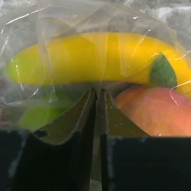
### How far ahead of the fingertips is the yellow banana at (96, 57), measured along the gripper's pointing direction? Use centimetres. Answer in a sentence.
Depth-wise, along the approach, the yellow banana at (96, 57) lies in front of the fingers by 1.8 centimetres.

